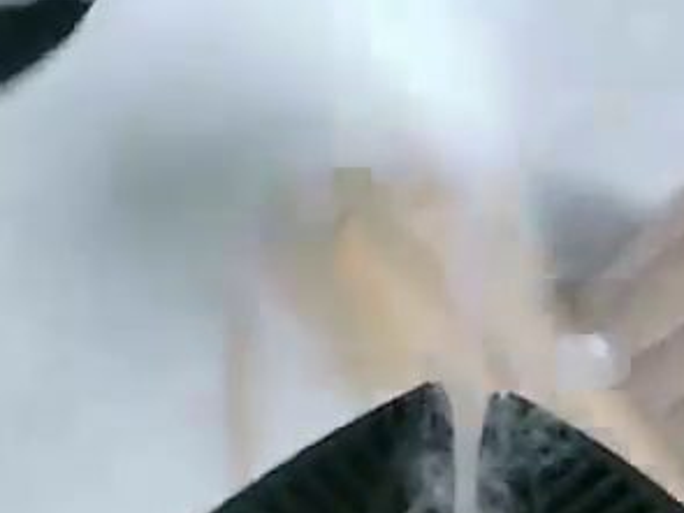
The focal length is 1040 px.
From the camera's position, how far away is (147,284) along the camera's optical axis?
0.913 feet

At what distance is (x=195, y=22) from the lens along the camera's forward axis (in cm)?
30.9

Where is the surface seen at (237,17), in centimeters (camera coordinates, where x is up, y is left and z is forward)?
(7.0, 3.0, 31.2)

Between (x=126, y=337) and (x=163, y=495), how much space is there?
0.133ft

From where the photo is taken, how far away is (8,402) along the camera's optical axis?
0.863ft

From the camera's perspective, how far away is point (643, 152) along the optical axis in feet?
1.04

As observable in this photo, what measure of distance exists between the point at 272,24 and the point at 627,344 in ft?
0.46

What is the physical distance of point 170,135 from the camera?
0.966 ft

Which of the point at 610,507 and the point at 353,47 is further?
the point at 353,47

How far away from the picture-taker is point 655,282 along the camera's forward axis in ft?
0.77

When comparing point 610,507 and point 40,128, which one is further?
point 40,128

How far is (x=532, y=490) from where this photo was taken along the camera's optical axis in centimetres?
11.4

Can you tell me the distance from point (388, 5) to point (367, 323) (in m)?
0.10

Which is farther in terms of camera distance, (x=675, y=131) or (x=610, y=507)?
(x=675, y=131)

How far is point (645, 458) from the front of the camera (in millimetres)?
278

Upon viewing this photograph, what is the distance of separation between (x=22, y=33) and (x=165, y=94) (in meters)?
0.04

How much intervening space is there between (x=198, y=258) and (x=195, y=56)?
61mm

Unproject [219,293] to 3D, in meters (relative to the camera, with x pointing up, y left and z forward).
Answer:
(-0.010, 0.031, 0.280)

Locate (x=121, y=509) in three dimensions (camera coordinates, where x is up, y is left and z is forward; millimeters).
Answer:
(-59, 51, 257)

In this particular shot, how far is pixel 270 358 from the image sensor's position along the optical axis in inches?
10.84

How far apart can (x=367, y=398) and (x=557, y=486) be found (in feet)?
0.54
